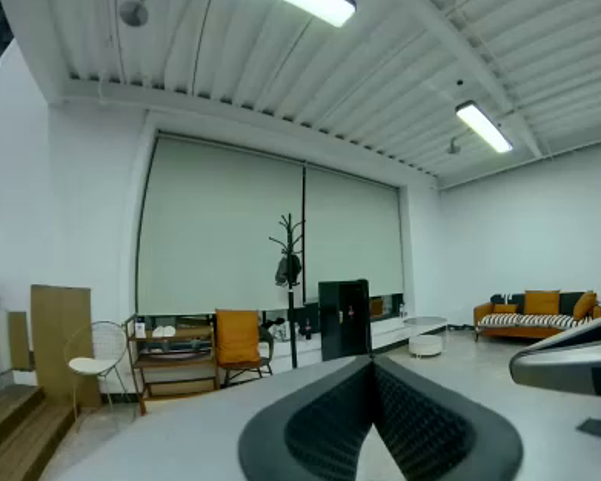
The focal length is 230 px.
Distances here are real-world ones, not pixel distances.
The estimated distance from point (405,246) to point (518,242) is 1.87 metres.
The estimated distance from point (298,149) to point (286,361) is 2.43 metres.
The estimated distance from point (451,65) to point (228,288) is 3.03 metres.
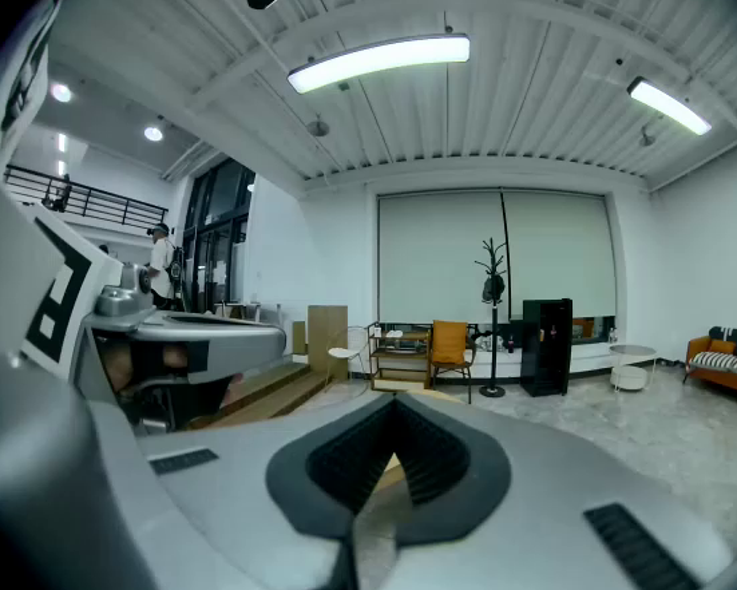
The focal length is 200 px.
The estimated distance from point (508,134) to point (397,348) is 2.95 metres.
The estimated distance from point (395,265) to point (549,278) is 2.07 metres.
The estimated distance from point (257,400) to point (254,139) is 2.81 metres.
